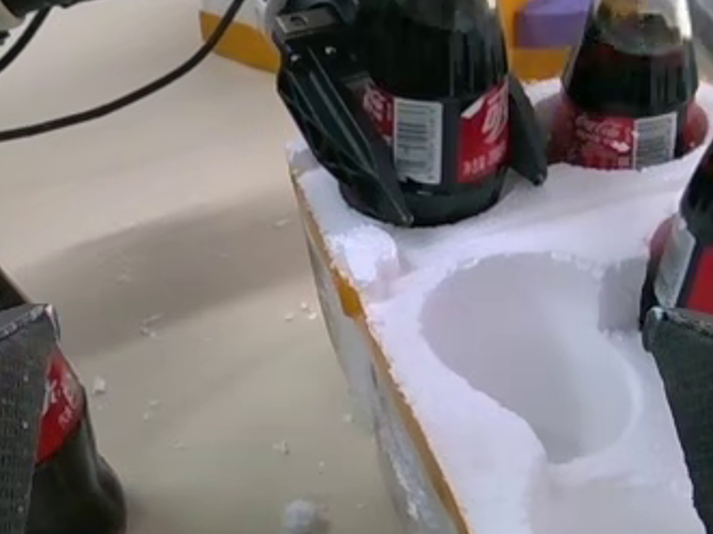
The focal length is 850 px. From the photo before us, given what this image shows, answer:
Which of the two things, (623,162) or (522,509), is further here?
(623,162)

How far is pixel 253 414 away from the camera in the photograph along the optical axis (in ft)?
1.21

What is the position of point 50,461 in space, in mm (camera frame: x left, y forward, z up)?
(100, 268, -64)

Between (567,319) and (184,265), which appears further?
(184,265)

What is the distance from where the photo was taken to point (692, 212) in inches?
10.56

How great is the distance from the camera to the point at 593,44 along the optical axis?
0.32m

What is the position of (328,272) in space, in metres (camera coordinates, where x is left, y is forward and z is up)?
(0.011, 0.319, -0.002)

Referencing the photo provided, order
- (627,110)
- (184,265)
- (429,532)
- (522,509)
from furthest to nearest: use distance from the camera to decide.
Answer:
(184,265) → (627,110) → (429,532) → (522,509)

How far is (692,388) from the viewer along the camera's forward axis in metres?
0.10

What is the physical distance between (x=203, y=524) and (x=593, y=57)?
22.7 centimetres

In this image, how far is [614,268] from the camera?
0.955 feet

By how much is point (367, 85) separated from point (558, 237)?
0.272ft

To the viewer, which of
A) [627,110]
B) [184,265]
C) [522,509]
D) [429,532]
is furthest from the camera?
[184,265]

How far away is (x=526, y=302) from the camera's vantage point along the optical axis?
0.963ft

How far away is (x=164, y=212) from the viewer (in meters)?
0.49

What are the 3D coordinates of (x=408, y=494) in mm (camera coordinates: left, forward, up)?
(-17, 288, -76)

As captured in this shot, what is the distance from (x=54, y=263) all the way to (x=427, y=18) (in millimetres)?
277

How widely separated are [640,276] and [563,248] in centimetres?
2.6

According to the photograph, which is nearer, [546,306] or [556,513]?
[556,513]

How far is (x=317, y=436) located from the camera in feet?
1.17

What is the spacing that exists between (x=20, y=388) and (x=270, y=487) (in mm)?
266

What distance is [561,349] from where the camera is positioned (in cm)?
29.4

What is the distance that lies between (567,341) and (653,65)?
10.2cm
